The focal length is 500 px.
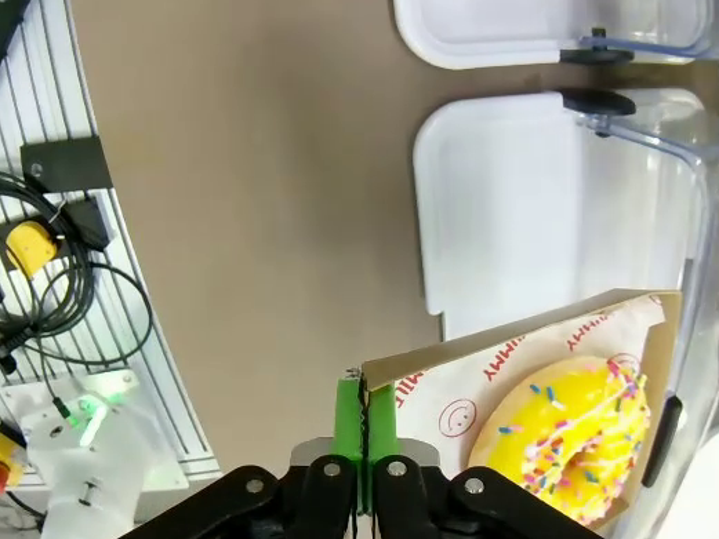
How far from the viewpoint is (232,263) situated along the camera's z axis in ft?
1.360

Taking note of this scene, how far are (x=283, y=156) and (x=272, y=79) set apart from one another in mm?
62

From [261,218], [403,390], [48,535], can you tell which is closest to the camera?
[403,390]

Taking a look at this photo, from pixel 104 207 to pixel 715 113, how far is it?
0.659m

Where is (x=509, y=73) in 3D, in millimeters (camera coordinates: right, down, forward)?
(124, -160, 376)

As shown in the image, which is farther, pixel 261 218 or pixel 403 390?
pixel 261 218

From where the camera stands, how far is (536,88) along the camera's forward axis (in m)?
0.383

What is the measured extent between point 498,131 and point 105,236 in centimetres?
43.1

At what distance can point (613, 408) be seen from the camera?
0.164 metres

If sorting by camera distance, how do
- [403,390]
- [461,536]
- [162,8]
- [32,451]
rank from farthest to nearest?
[32,451] → [162,8] → [403,390] → [461,536]

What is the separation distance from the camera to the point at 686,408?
0.310 meters

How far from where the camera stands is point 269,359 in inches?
18.09

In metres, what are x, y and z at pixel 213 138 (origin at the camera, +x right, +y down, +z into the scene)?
(-0.113, -0.102, 0.368)

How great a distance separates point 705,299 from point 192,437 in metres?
0.655

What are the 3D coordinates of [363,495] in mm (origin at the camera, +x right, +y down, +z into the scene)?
(1, 52, 108)

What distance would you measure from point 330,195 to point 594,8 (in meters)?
0.271

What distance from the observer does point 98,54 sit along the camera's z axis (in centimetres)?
32.4

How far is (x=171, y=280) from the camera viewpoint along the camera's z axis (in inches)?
16.24

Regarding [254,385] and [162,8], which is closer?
[162,8]

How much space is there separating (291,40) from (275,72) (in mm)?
27

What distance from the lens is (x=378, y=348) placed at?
47.1cm

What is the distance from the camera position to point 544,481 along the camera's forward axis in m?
0.162

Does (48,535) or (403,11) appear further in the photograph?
(48,535)
